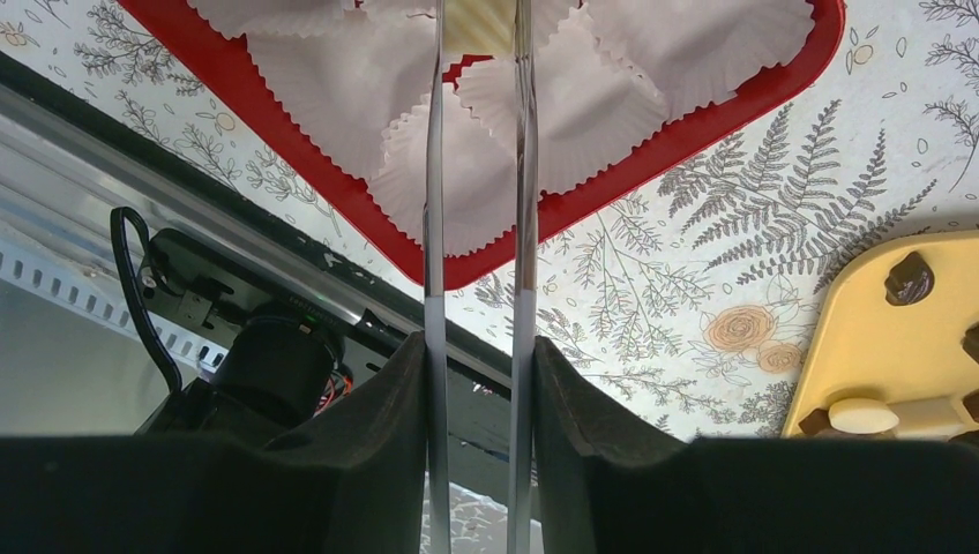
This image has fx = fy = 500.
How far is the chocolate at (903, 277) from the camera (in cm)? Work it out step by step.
Actual size ≈ 2.2 cm
Opposite edges: (894, 265), (920, 299)
Apparent size = sqrt((920 - 894)^2 + (299 - 265)^2) = 43 px
Depth = focal length * actual size / apparent size = 500 * 2.2 / 43 = 25.6 cm
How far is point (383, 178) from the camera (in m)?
0.225
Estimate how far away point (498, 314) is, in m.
0.311
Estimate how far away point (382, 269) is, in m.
0.295
